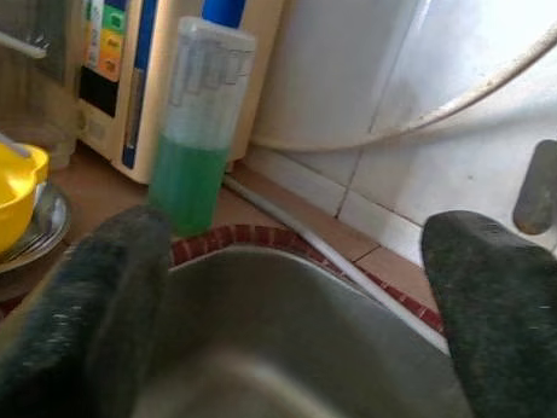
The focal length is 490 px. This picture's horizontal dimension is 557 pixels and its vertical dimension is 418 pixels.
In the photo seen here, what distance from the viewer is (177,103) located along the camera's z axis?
1.188 feet

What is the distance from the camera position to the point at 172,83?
1.183 feet

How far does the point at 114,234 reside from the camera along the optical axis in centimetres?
7.7

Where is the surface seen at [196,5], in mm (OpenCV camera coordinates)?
(-65, -159, 372)

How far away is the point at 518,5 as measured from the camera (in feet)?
1.294

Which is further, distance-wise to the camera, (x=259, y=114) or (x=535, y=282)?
(x=259, y=114)

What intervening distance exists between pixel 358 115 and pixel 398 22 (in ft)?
0.306

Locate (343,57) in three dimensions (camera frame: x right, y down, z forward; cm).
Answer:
(6.5, -15.2, 48.6)

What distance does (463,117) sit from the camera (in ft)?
1.414

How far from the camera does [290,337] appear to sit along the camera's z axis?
0.467 m

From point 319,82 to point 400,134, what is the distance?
0.363ft

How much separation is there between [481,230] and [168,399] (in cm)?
41.1

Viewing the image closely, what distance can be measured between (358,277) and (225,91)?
0.643ft

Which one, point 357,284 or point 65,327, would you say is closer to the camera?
point 65,327

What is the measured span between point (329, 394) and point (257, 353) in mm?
78

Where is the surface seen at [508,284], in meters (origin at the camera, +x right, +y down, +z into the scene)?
(0.034, 0.011, 0.073)

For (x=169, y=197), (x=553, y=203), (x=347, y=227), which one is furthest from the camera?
(x=347, y=227)

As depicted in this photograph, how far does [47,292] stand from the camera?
6.1 centimetres

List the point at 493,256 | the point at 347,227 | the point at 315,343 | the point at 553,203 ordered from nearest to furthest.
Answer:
the point at 493,256 < the point at 553,203 < the point at 315,343 < the point at 347,227

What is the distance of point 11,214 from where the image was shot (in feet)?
0.926

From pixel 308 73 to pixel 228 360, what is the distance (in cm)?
30.5

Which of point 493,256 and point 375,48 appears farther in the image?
point 375,48

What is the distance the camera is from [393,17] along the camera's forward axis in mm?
452
